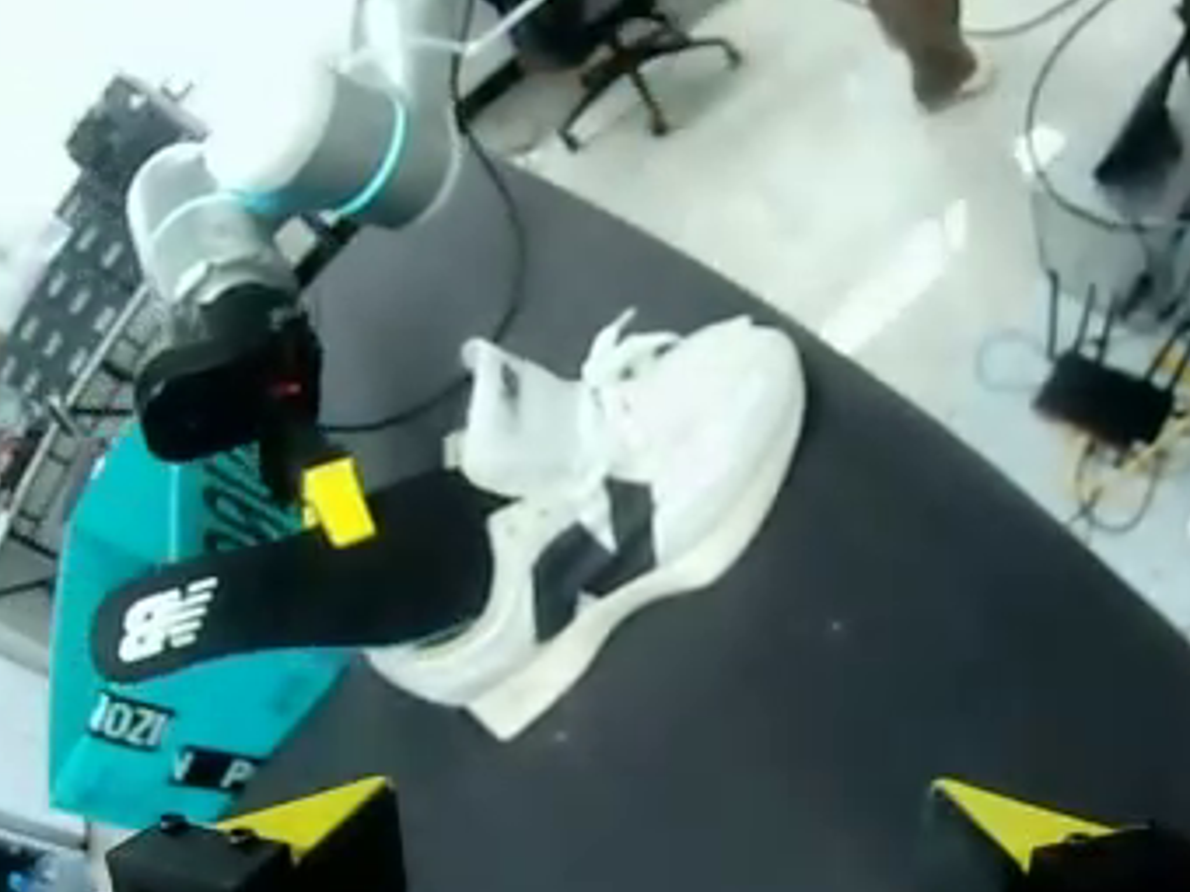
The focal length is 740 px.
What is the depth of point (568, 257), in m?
0.619
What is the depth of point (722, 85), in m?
2.075
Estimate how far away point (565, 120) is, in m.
2.443
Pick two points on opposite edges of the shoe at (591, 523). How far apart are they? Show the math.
True span ≈ 22.9 cm
Endpoints: (531, 720), (650, 336)
Apparent span = √((650 − 531)² + (720 − 336)²) = 402 px
